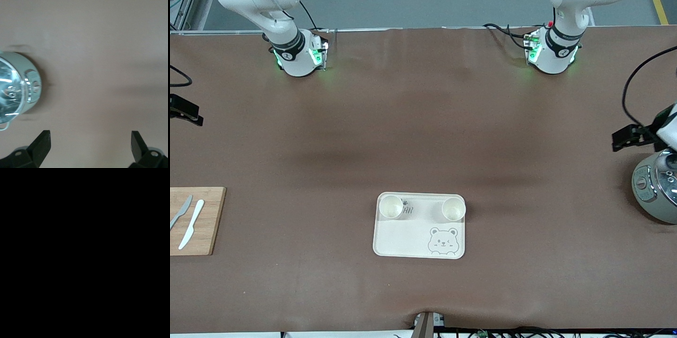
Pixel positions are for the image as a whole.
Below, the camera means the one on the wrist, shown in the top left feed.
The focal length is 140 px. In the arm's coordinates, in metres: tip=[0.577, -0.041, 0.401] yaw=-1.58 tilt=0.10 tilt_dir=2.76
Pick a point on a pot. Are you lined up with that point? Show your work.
Pot: at (10, 88)
Going straight down, the gripper lands at: (100, 83)
Offset right in the image: about -0.318 m
Offset up in the image: about 0.002 m
Image right, in the arm's axes = (cos(yaw), sin(yaw)) = (cos(-1.58), sin(-1.58)) = (-0.009, -1.000)
Image up, in the arm's axes = (-sin(yaw), cos(yaw)) = (1.000, -0.009)
Move = offset right * image right + offset up * image up = -0.318 * (-0.009, -1.000) + 0.002 * (1.000, -0.009) = (0.005, 0.318) m
Goal = tip + move = (0.577, -0.041) + (0.005, 0.318) = (0.582, 0.277) m
Distance to move = sqrt(0.005^2 + 0.318^2) = 0.318 m
Lined up (within 0.02 m)? 0.318 >= 0.02, so no
